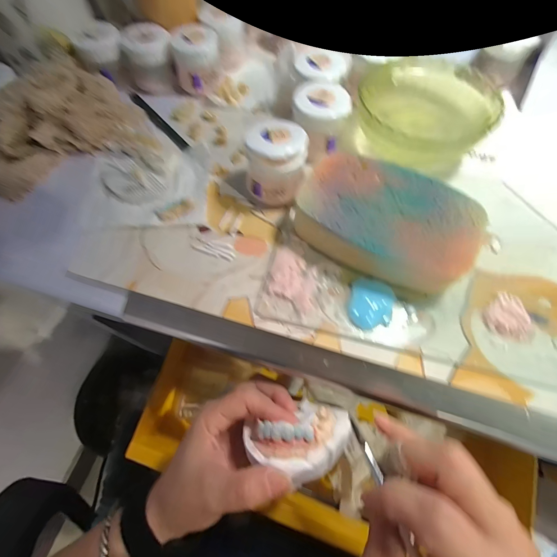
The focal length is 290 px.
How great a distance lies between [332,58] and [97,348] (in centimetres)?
84.9

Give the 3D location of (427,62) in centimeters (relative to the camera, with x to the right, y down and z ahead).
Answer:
(14.9, -21.6, 28.9)

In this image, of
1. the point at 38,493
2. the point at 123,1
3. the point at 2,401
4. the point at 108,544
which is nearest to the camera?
the point at 108,544

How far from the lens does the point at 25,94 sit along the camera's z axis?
269 millimetres

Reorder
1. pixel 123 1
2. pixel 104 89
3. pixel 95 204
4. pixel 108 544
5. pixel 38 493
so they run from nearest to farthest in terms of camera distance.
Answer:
pixel 108 544, pixel 95 204, pixel 104 89, pixel 38 493, pixel 123 1

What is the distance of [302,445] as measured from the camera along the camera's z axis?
7.45 inches

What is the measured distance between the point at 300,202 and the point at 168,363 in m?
0.254

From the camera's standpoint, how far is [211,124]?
1.051 feet

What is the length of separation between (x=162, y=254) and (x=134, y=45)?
242 mm

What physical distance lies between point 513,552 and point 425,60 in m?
0.375

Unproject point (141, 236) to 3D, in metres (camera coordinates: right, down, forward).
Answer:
(-0.120, -0.037, 0.254)

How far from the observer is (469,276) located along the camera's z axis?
23.1 cm

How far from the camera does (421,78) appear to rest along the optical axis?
29.2 centimetres

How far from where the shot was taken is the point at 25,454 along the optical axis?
2.203ft

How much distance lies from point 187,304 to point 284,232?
0.101 m

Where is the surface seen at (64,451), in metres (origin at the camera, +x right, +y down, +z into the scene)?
(-0.566, 0.458, 0.766)

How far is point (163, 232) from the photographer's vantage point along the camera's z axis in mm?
253

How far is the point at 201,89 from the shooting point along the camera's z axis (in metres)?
0.330

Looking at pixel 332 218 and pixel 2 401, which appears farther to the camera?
pixel 2 401

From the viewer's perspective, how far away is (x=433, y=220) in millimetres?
214

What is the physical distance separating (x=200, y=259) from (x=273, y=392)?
0.402 feet

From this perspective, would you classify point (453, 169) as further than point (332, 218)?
Yes

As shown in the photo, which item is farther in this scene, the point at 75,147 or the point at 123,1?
the point at 123,1
